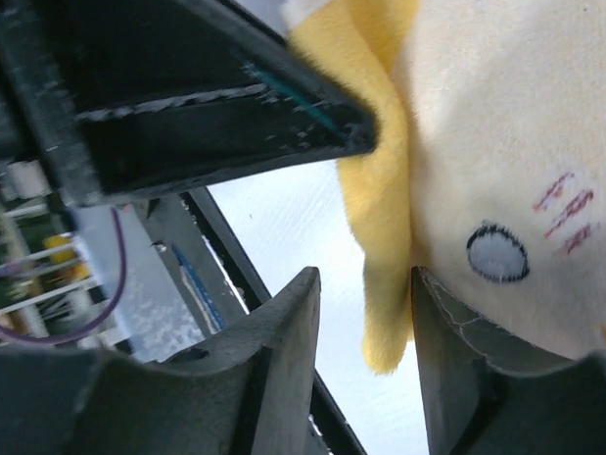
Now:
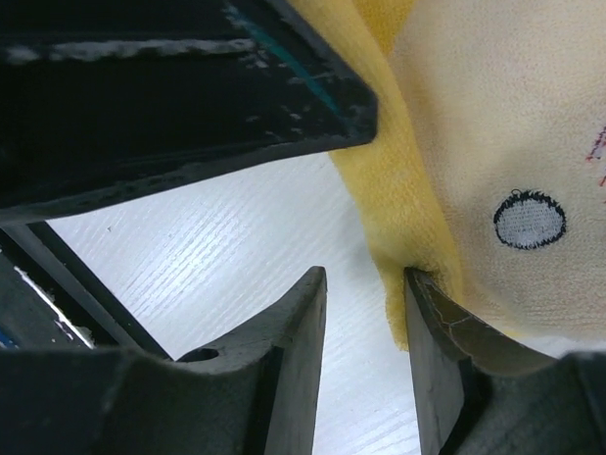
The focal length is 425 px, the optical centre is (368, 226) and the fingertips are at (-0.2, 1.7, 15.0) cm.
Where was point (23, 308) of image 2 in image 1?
[208, 267]
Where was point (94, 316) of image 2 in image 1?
[246, 280]
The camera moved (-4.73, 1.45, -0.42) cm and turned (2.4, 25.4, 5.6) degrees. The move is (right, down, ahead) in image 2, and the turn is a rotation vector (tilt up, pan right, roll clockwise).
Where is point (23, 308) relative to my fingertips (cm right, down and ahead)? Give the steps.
In image 1: (208, 267)
Lens distortion: small
Corrected for the turn = (208, 267) rotated by (-2.4, -25.4, -5.6) degrees = (-66, 335)
Disparity in x = -66 − 23 = -89 px
Pixels from centre = -66 − 368 = -434 px
Depth = (focal length × move right − pixels from centre × move ahead) / disparity = (425 × (-4.73) − (-434) × (-0.42)) / (-89) = (-2010.25 − 182.28) / (-89) = -2192.53 / (-89) = 24.6 cm
Right of the camera ≈ -20.2 cm
Down from the camera ≈ 4.8 cm
From the fingertips = (right, down, depth) − fingertips = (-20.2, 4.8, 24.6) − (-0.2, 1.7, 15.0) = (-20.0, 3.1, 9.6) cm
Between the fingers? no
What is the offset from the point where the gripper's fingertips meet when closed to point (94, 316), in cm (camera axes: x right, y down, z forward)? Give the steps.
In image 1: (246, 280)
Lens distortion: small
Corrected for the turn = (246, 280) rotated by (-2.4, -25.4, -5.6) degrees = (1, 342)
Disparity in x = 1 − 94 = -93 px
Pixels from centre = 1 − 368 = -367 px
Depth = (focal length × move right − pixels from centre × move ahead) / disparity = (425 × (-4.73) − (-367) × (-0.42)) / (-93) = (-2010.25 − 154.14) / (-93) = -2164.39 / (-93) = 23.3 cm
Right of the camera ≈ -15.3 cm
Down from the camera ≈ 5.0 cm
From the fingertips = (right, down, depth) − fingertips = (-15.3, 5.0, 23.3) − (-0.2, 1.7, 15.0) = (-15.1, 3.3, 8.3) cm
Between the fingers? no
